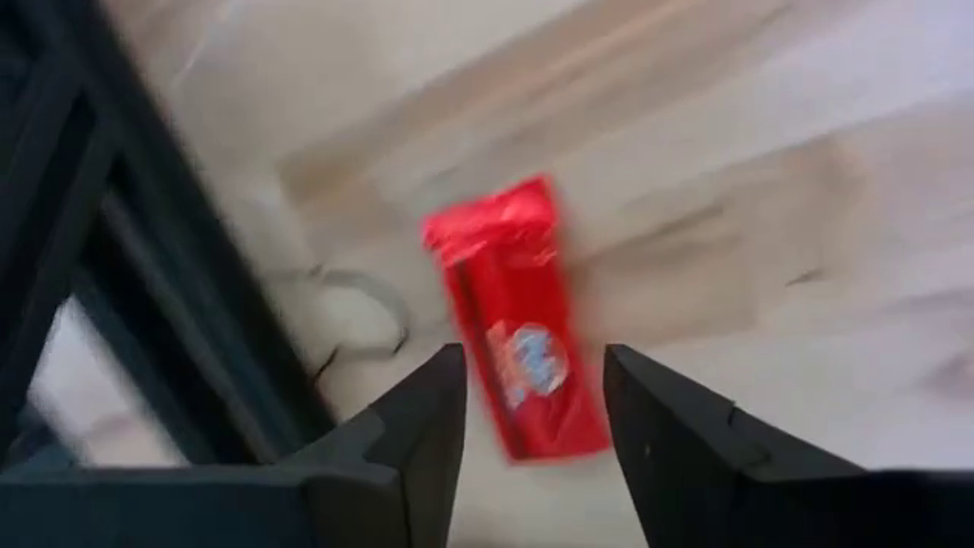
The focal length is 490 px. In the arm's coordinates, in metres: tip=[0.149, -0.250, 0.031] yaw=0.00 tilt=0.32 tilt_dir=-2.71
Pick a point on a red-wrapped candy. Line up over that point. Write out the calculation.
Red-wrapped candy: at (516, 338)
Going straight down, the gripper lands at: (558, 303)
Error right in the picture ≈ -0.011 m
Error up in the picture ≈ -0.012 m
Picture right, in the arm's axes = (cos(yaw), sin(yaw)) = (cos(0.00), sin(0.00)) = (1.000, 0.000)
Picture up, in the arm's axes = (-sin(yaw), cos(yaw)) = (0.000, 1.000)
Move = error right × picture right + error up × picture up = -0.011 × (1.000, 0.000) + (-0.012) × (0.000, 1.000) = (-0.011, -0.012) m
Target = tip + move = (0.149, -0.250) + (-0.011, -0.012) = (0.138, -0.262) m
Distance to move = √((-0.011)² + (-0.012)²) = 0.016 m
Lined up before moving (within 0.02 m)? 0.016 < 0.02, so yes
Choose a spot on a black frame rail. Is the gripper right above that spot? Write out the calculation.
Black frame rail: at (169, 306)
Going straight down, the gripper lands at: (558, 303)
Error right in the picture ≈ -0.137 m
Error up in the picture ≈ -0.022 m
Picture right, in the arm's axes = (cos(yaw), sin(yaw)) = (cos(0.00), sin(0.00)) = (1.000, 0.000)
Picture up, in the arm's axes = (-sin(yaw), cos(yaw)) = (0.000, 1.000)
Move = error right × picture right + error up × picture up = -0.137 × (1.000, 0.000) + (-0.022) × (0.000, 1.000) = (-0.137, -0.022) m
Target = tip + move = (0.149, -0.250) + (-0.137, -0.022) = (0.012, -0.272) m
Distance to move = √((-0.137)² + (-0.022)²) = 0.139 m
Lined up (within 0.02 m)? 0.139 ≥ 0.02, so no
